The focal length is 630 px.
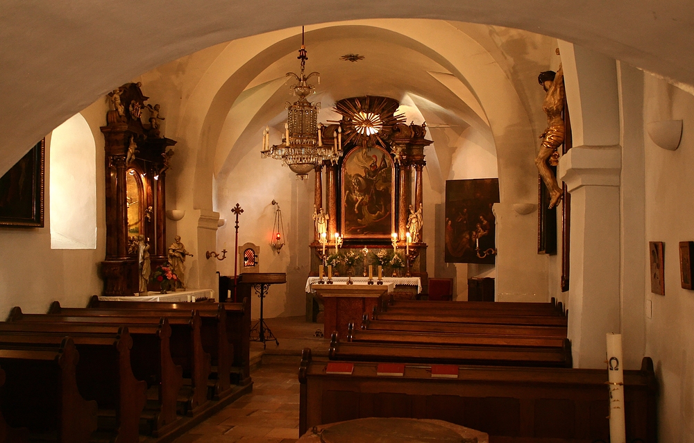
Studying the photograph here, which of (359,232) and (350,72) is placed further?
(359,232)

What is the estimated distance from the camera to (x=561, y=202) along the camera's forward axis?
21.2 ft

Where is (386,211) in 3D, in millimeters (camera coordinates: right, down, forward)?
(951, -231, 14984)

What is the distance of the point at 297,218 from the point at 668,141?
13.3 m

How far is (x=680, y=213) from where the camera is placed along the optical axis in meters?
3.05

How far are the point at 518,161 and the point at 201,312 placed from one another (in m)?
4.58

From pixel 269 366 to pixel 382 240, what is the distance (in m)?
6.03

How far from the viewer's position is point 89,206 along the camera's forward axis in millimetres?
7570

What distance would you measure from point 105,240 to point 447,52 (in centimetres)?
515

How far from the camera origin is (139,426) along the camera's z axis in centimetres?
537

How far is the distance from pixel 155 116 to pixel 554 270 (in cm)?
569

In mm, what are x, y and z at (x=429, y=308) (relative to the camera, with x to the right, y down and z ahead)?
(895, 951, 6844)

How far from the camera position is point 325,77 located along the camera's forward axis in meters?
12.2

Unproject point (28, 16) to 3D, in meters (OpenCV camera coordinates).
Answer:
(-1.04, -0.67, 2.06)

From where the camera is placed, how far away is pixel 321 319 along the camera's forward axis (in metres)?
14.3

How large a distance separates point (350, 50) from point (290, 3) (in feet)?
28.2

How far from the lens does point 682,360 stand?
9.82ft

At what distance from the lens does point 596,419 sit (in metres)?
3.60

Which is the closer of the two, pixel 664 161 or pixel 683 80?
pixel 683 80

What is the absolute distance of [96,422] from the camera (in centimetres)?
454

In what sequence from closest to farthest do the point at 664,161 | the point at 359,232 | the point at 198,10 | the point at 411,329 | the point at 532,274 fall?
1. the point at 198,10
2. the point at 664,161
3. the point at 411,329
4. the point at 532,274
5. the point at 359,232

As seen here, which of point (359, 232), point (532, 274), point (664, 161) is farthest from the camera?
point (359, 232)

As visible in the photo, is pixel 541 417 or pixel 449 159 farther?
pixel 449 159
